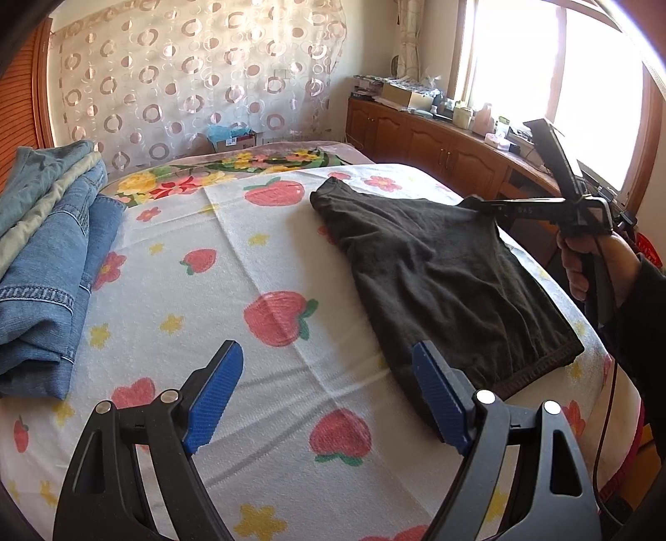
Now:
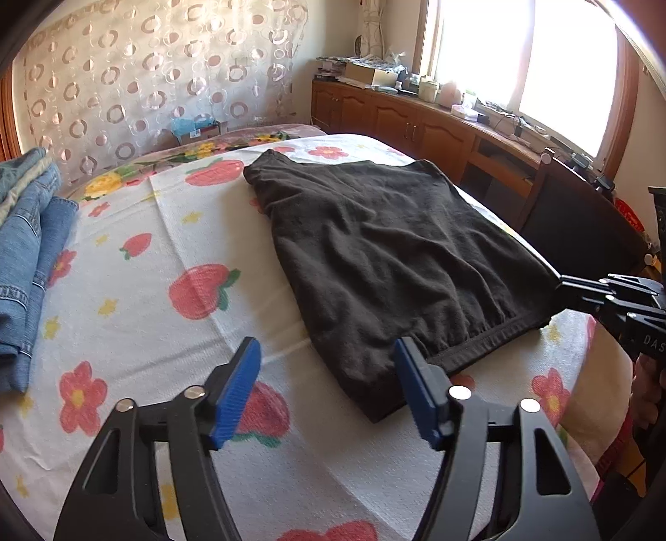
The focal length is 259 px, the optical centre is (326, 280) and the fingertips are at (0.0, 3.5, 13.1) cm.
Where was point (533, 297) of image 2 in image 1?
[559, 337]
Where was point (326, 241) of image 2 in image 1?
[399, 280]
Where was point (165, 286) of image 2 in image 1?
[239, 309]
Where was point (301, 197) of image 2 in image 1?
[378, 235]
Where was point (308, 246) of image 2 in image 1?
[384, 283]
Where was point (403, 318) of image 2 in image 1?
[466, 355]
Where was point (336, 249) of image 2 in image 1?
[409, 288]
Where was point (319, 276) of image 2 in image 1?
[397, 314]
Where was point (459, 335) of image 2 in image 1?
[508, 370]
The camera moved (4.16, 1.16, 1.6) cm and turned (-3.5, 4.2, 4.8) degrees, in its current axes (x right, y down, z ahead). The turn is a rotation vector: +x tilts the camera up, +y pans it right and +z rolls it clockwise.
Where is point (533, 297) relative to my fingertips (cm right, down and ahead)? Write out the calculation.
Match in image 1: (559, 337)
Lens distortion: too large to triangulate
Estimated depth ≈ 16.5 cm
Right of the camera ≈ 17.4 cm
Down from the camera ≈ 1.4 cm
From the fingertips = (right, down, depth) - fingertips = (17.4, 1.4, 16.5) - (0.0, 3.5, 13.1) = (17.4, -2.1, 3.4) cm
Would closing now pinch that exact spot? no
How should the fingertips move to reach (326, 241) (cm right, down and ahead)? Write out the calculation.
Match in image 1: (399, 280)
Lens distortion: small
Corrected for the turn = (399, 280) rotated by (3.5, -4.2, -4.8) degrees = (378, 259)
Disparity in x = 378 - 326 = 52 px
Pixels from centre = 378 - 326 = 52 px
Depth = (focal length · move right - pixels from centre · move ahead) / disparity = (259 · 4.16 - 52 · 1.6) / 52 = (1077.44 - 83.2) / 52 = 994.24 / 52 = 19.1 cm
Right of the camera = (x - centre x) · depth / focal length = (326 - 326) · 19.1 / 259 = 0.0 cm
Down from the camera = (y - centre y) · depth / focal length = (241 - 280) · 19.1 / 259 = -2.9 cm
From the fingertips = (right, down, depth) - fingertips = (0.0, -2.9, 19.1) - (0.0, 3.5, 13.1) = (0.0, -6.4, 6.0) cm
Would closing now pinch that exact spot? no
